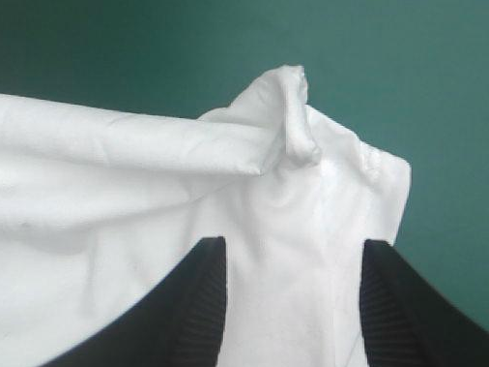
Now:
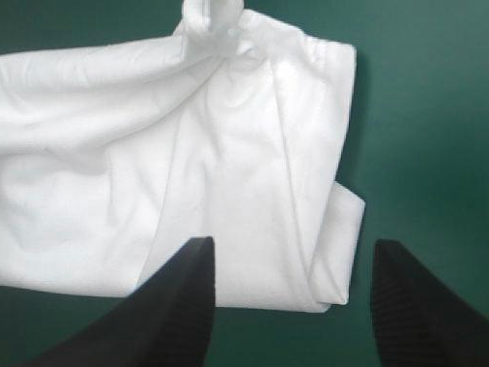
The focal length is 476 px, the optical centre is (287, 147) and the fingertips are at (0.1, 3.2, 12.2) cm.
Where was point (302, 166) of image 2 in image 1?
[343, 276]
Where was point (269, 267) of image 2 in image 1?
out of view
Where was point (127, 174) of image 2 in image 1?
[116, 259]
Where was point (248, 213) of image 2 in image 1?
[281, 323]
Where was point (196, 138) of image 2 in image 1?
[224, 233]
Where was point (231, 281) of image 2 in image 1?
out of view
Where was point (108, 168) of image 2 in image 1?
[89, 249]
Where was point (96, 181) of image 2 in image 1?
[68, 262]
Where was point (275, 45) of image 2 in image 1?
[330, 146]
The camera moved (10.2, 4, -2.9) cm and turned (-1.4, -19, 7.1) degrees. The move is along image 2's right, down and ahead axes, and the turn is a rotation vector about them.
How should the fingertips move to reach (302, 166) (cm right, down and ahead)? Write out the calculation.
Same point in image 1: (343, 276)
Lens distortion: small
Corrected for the turn = (343, 276) rotated by (1.4, 19, -7.1) degrees = (532, 258)
Shift in x = 532 - 302 = 230 px
Pixels from centre = 532 - 287 = 245 px
Depth = (focal length * move right - pixels from centre * move ahead) / shift = (476 * 10.2 - 245 * (-2.9)) / 230 = (4855.2 - (-710.5)) / 230 = 5565.7 / 230 = 24.2 cm
Right of the camera = (x - centre x) * depth / focal length = (302 - 287) * 24.2 / 476 = 0.8 cm
Down from the camera = (y - centre y) * depth / focal length = (166 - 147) * 24.2 / 476 = 1.0 cm
From the fingertips = (right, down, depth) - fingertips = (0.8, 1.0, 24.2) - (0.1, 3.2, 12.2) = (0.7, -2.2, 12.0) cm
Between the fingers? no
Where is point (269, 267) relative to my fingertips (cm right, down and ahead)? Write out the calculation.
Same point in image 1: out of view, so can't triangulate
Estimated depth ≈ 25.0 cm
Right of the camera = (x - centre x) * depth / focal length = (269 - 287) * 25.0 / 476 = -0.9 cm
Down from the camera = (y - centre y) * depth / focal length = (267 - 147) * 25.0 / 476 = 6.3 cm
From the fingertips = (right, down, depth) - fingertips = (-0.9, 6.3, 25.0) - (0.1, 3.2, 12.2) = (-1.0, 3.1, 12.8) cm
Between the fingers? no
